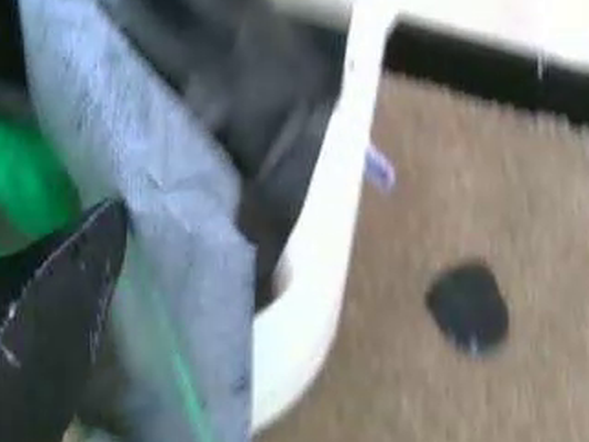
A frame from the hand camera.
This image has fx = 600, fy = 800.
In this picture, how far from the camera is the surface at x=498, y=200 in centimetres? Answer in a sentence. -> The camera is separated from the surface at x=498, y=200 by 53.8 centimetres.
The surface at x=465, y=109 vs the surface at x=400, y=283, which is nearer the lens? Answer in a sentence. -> Of the surface at x=465, y=109 and the surface at x=400, y=283, the camera is closer to the surface at x=400, y=283.
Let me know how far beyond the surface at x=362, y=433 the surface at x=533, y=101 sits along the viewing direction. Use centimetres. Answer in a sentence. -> The difference in camera distance, the surface at x=533, y=101 minus the surface at x=362, y=433, is 13.5 centimetres.
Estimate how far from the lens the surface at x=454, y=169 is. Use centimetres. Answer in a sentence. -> In camera coordinates, the surface at x=454, y=169 has a depth of 55.5 centimetres.
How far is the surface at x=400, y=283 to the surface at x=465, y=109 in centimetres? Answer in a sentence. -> Going straight from the surface at x=400, y=283 to the surface at x=465, y=109 covers 17.2 centimetres.
